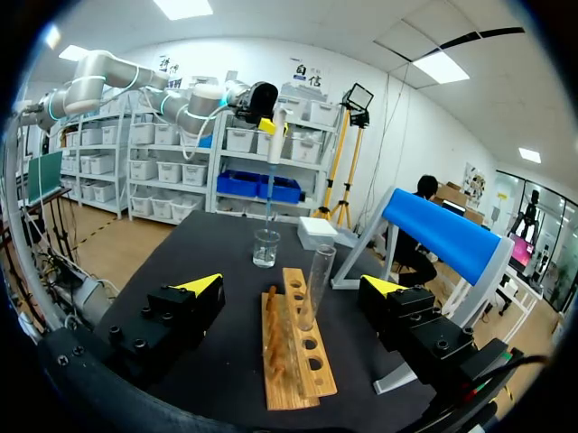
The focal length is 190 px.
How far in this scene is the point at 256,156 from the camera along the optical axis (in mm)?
1785

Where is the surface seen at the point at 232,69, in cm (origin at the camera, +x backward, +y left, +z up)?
(-185.3, 77.4, 183.2)

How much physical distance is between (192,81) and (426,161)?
11.673 feet

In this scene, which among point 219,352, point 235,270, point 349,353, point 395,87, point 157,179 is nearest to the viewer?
point 219,352

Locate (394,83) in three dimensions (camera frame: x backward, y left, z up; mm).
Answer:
(-2110, -1541, 1951)

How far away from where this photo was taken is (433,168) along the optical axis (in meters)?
2.636

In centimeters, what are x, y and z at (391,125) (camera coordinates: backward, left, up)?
(-233.6, -145.2, 126.4)

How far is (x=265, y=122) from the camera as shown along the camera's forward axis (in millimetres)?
365

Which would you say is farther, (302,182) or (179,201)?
(302,182)

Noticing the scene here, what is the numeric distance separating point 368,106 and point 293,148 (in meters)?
1.397

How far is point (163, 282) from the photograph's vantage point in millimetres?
318

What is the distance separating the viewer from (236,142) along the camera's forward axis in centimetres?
173.7

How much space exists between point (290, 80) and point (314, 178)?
1.339 metres

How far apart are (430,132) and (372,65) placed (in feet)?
4.873

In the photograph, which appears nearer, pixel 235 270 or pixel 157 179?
pixel 235 270

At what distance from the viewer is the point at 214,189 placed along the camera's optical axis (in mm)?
1843

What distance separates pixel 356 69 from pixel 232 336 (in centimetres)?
298.2

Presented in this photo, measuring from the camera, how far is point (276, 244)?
1.520ft

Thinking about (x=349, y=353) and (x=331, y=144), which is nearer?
(x=349, y=353)

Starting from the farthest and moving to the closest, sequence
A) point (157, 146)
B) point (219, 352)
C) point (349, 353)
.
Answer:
point (157, 146), point (349, 353), point (219, 352)

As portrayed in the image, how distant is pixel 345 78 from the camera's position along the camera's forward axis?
2.052 m

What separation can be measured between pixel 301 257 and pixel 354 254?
187mm

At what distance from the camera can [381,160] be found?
2484 millimetres
